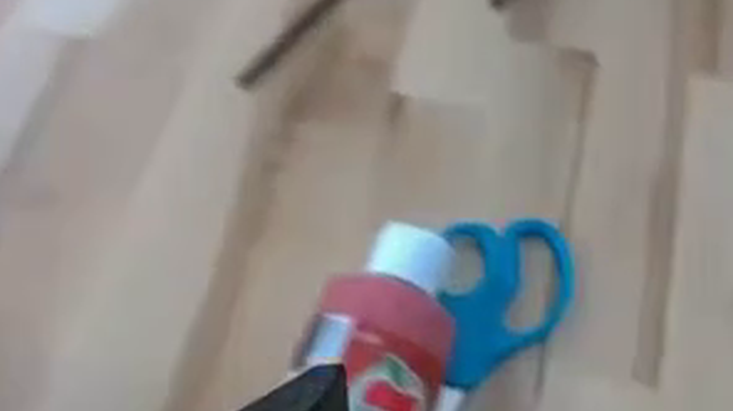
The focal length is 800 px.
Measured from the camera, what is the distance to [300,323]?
307 millimetres

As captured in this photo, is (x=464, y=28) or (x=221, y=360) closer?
(x=221, y=360)

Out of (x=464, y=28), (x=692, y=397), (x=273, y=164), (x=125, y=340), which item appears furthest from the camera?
(x=464, y=28)

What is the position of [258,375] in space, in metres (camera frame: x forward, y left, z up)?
(0.297, 0.038, -0.062)

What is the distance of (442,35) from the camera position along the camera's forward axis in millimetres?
376

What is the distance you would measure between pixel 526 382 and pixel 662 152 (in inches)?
4.82

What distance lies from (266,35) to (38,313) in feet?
0.506

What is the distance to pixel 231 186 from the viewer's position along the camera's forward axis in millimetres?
340

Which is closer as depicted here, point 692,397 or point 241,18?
point 692,397

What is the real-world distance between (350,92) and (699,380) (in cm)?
19.1

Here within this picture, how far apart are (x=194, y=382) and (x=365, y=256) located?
3.08 inches

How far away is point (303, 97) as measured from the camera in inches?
14.25

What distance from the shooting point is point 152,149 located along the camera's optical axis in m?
0.352

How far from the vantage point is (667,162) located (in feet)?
1.093

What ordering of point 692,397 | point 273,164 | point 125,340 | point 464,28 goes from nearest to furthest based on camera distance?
point 692,397 → point 125,340 → point 273,164 → point 464,28

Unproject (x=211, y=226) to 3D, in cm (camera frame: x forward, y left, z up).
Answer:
(33.1, 6.0, -0.9)

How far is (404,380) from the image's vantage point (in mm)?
247

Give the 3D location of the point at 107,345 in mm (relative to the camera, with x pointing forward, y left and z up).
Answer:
(307, 93, -52)

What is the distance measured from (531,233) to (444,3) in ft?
0.427

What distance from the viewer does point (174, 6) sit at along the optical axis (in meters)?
0.393

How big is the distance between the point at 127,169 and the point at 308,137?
0.242 ft

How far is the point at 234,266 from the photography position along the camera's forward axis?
32.1 cm

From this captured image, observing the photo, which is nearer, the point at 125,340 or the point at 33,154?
the point at 125,340
